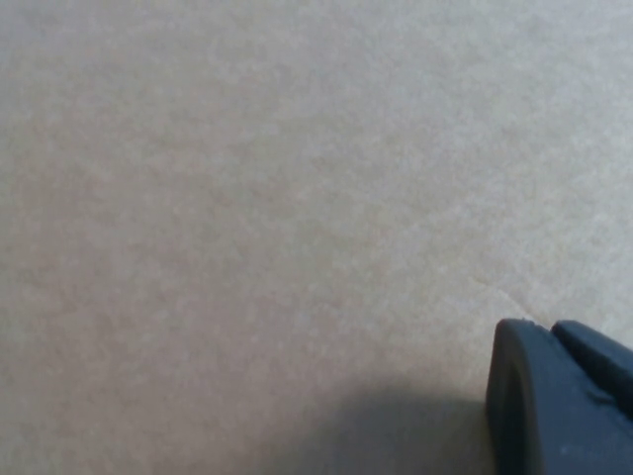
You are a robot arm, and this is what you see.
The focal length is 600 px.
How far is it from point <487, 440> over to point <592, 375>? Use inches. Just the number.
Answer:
1.1
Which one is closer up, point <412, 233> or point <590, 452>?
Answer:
point <590, 452>
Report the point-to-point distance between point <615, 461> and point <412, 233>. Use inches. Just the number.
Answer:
2.9
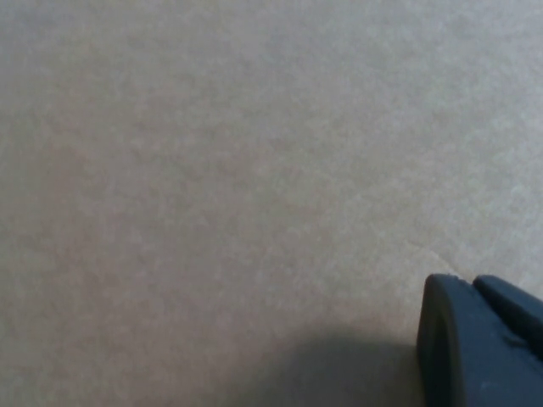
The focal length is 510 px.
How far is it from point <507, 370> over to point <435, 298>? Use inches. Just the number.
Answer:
1.2
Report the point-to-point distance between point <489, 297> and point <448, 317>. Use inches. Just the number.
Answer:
0.6
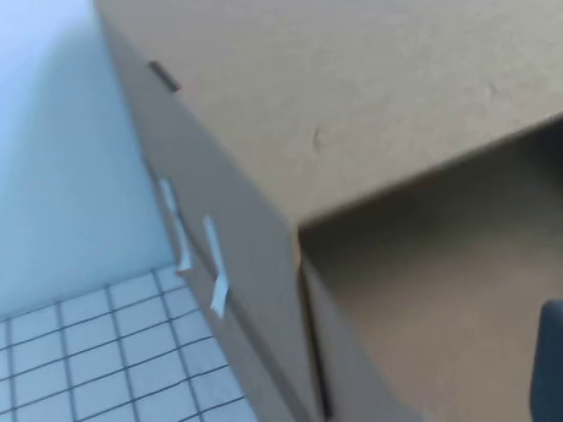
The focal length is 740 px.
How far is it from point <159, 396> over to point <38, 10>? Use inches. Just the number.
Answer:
12.6
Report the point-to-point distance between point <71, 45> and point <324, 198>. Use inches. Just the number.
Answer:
14.6
